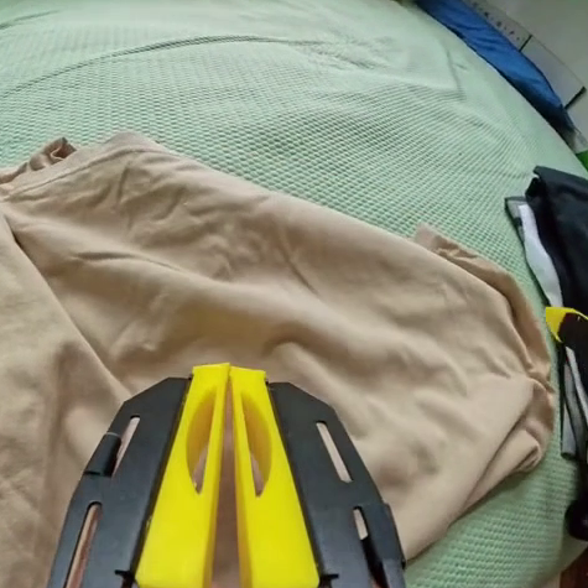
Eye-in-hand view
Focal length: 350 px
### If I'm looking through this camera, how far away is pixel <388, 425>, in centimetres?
about 24 cm

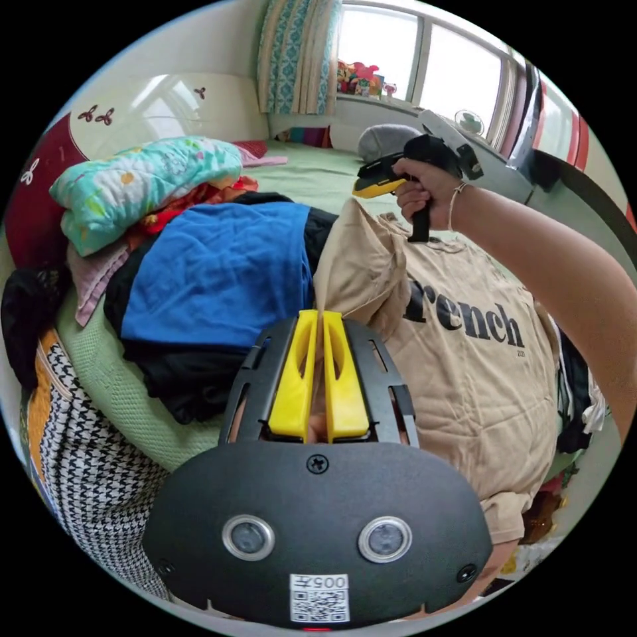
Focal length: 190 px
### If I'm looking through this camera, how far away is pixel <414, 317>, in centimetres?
about 23 cm

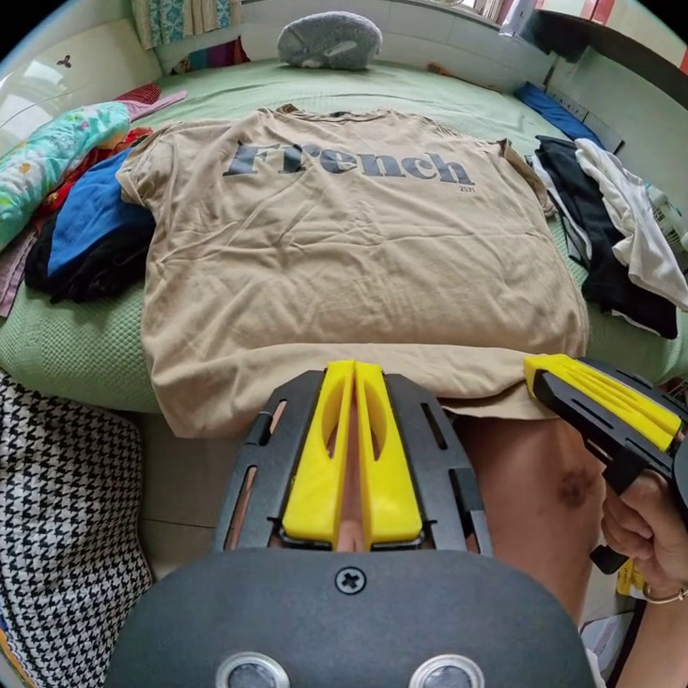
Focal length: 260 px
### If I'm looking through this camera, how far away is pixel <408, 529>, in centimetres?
about 6 cm

